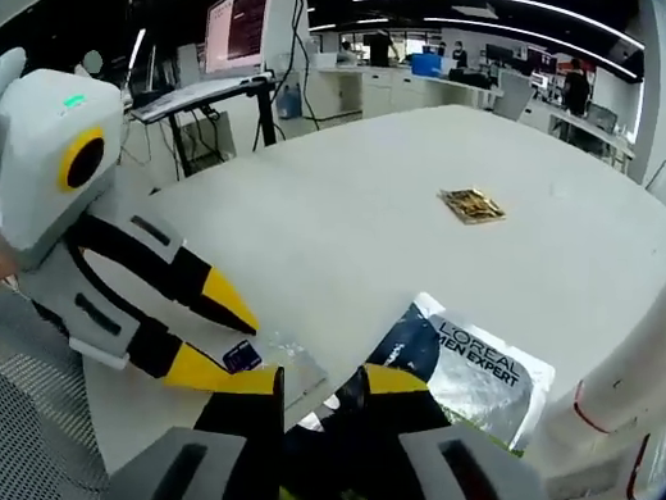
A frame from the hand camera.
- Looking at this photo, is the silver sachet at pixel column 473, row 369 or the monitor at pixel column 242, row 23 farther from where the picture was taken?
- Probably the monitor.
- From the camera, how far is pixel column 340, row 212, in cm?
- 28.3 centimetres from the camera.
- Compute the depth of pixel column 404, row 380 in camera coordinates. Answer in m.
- Pixel column 404, row 380 sits about 0.093 metres away.
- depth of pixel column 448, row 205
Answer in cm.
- Close to 28.8 centimetres.
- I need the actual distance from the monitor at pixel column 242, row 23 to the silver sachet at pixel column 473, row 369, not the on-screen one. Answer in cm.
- My estimate is 69.0 centimetres.
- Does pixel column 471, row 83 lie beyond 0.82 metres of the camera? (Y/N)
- Y
